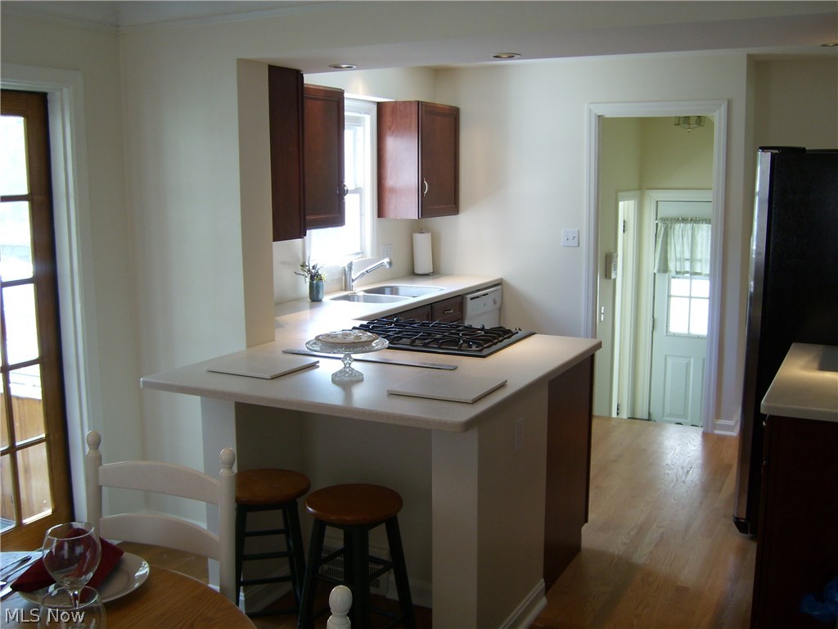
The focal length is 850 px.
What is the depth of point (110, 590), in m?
1.867
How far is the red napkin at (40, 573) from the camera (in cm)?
187.3
